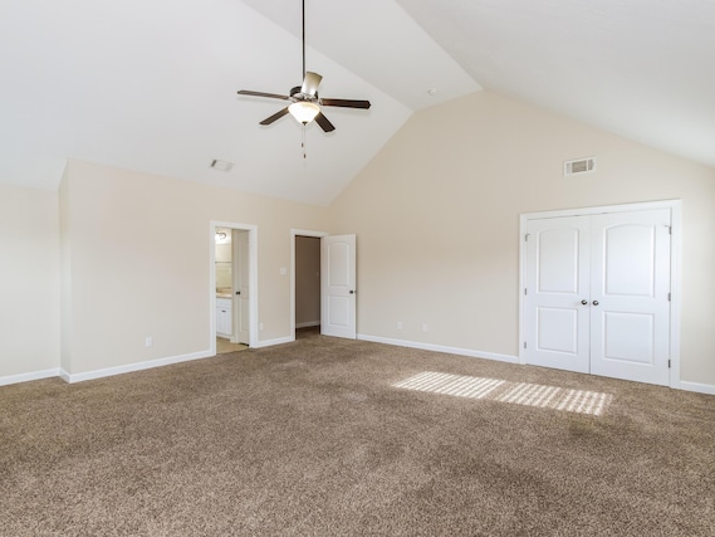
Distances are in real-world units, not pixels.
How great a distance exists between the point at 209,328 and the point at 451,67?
5.01 m

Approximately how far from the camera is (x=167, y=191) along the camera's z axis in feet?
17.7

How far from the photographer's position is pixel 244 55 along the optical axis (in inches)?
163

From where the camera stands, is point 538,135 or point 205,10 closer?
point 205,10

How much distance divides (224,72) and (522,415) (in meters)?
4.65

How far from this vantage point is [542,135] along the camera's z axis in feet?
16.8

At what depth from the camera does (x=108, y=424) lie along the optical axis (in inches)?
131

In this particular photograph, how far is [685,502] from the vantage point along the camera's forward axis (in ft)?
7.24

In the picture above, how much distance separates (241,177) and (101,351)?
3.07 meters

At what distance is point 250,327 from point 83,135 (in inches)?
140

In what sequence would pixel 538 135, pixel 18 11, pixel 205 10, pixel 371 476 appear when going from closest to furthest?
pixel 371 476, pixel 18 11, pixel 205 10, pixel 538 135

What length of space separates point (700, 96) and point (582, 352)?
3.26 metres

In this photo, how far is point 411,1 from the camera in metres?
3.23

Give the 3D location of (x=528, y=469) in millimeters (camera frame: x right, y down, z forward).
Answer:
(1136, 1338, 2557)

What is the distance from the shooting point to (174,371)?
503 cm

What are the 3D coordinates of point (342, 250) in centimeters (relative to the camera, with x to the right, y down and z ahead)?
(-29, -34, 732)

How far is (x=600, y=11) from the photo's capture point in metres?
2.06

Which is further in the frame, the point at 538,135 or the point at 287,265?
the point at 287,265

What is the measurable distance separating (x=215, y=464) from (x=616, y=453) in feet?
9.39

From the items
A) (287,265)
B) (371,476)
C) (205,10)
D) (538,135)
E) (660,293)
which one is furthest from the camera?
(287,265)

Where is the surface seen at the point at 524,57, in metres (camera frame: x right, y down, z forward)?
(1.45, -1.84, 3.34)

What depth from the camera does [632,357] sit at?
4.55 m

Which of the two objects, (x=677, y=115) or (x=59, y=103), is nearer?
(x=677, y=115)
